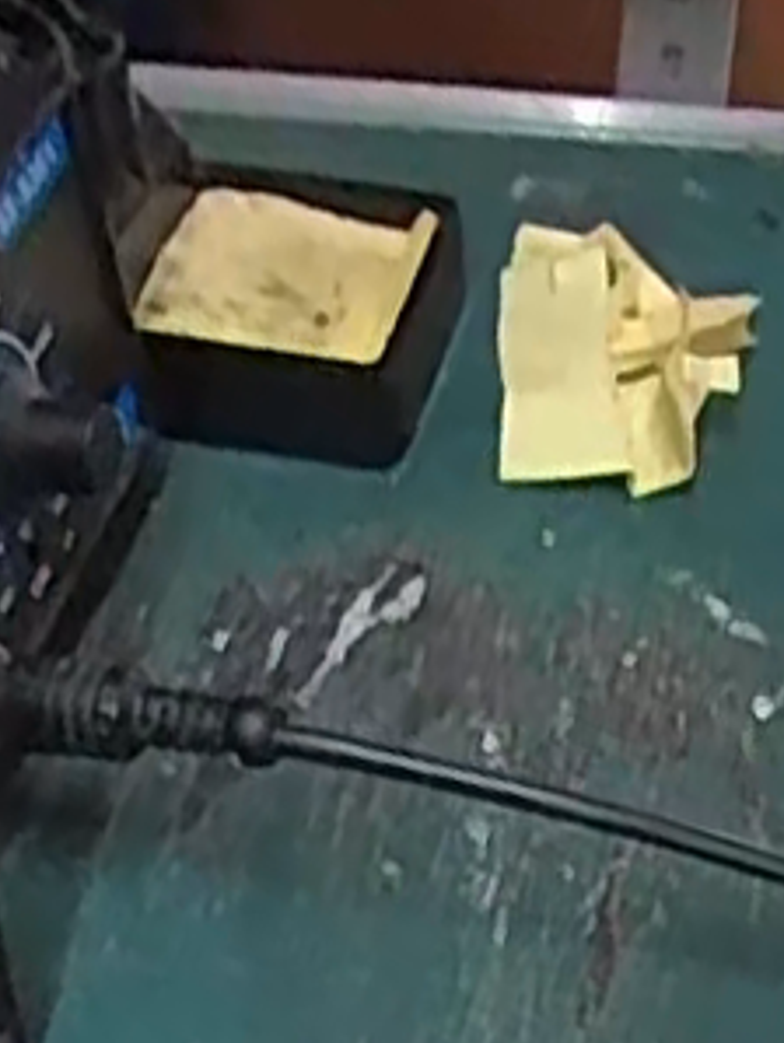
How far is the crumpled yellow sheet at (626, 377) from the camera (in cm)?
42.9
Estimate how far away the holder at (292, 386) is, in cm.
42.2
